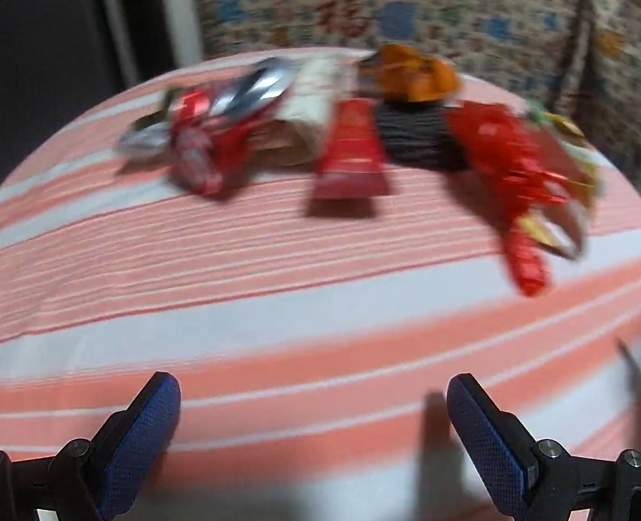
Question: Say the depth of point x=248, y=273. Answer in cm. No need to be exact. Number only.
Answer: 16

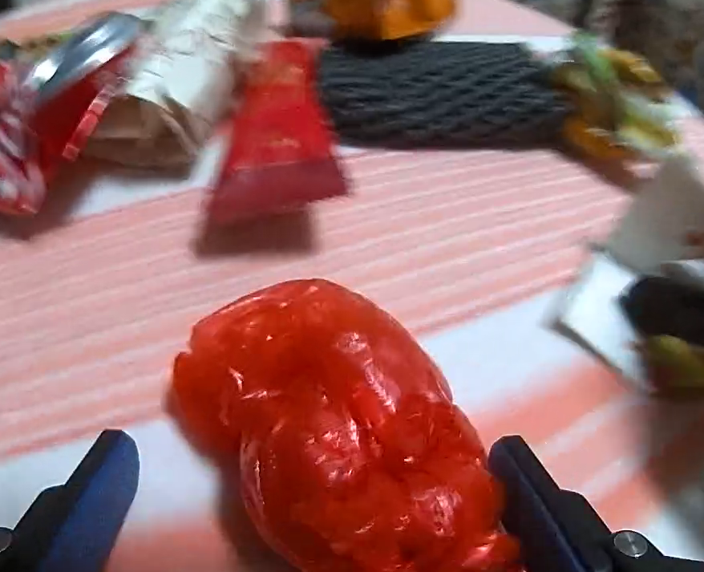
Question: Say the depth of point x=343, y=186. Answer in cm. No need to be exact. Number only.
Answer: 15

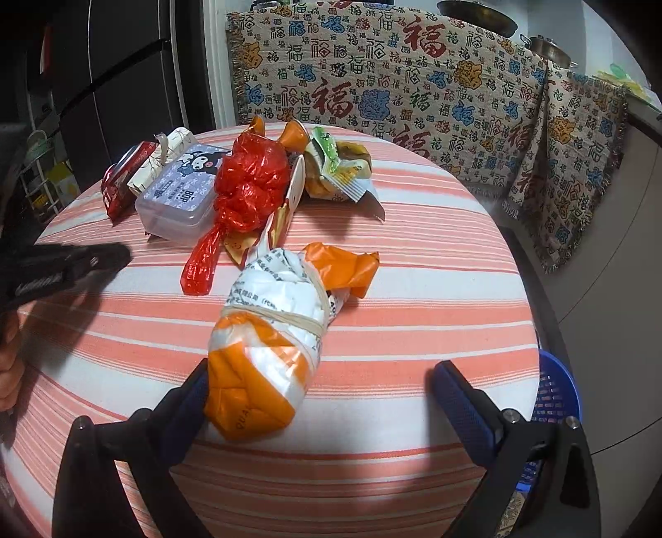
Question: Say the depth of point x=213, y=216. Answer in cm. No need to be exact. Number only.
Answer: 17

